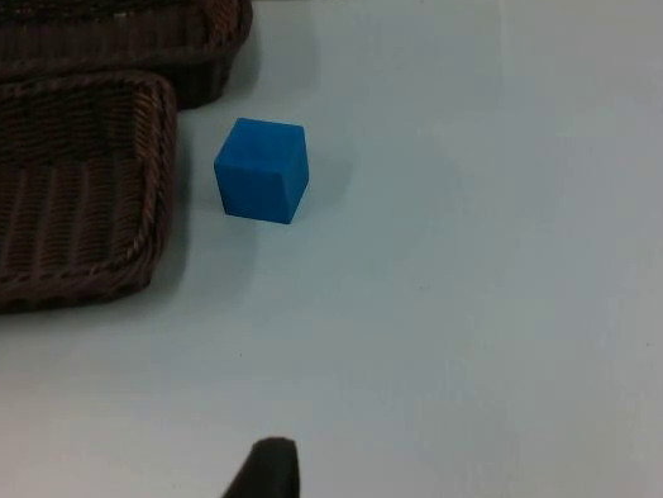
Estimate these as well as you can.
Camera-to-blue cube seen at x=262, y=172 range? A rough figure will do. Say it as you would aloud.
Fifty-one centimetres.

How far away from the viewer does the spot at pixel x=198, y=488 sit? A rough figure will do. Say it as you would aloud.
Forty-one centimetres.

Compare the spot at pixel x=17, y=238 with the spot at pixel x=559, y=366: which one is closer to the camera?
The spot at pixel x=559, y=366.

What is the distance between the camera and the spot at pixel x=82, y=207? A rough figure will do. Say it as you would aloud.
Fifty-four centimetres.

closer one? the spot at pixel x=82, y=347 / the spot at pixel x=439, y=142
The spot at pixel x=82, y=347.

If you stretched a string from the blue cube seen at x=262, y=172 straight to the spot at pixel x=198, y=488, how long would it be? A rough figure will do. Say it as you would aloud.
Twenty centimetres.

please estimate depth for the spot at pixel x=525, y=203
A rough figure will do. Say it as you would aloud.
Fifty-four centimetres.

